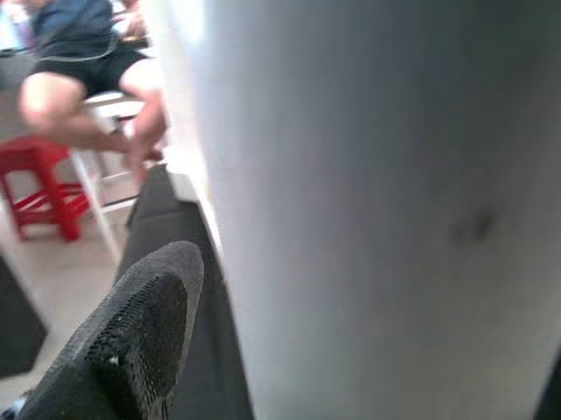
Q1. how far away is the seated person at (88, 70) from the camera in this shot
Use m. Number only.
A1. 0.947

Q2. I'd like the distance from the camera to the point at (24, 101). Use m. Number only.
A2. 0.890

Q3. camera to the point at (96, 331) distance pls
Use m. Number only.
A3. 0.062

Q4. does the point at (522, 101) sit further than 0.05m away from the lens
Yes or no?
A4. No

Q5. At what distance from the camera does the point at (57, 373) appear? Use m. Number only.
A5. 0.063

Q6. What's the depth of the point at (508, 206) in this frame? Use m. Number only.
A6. 0.047

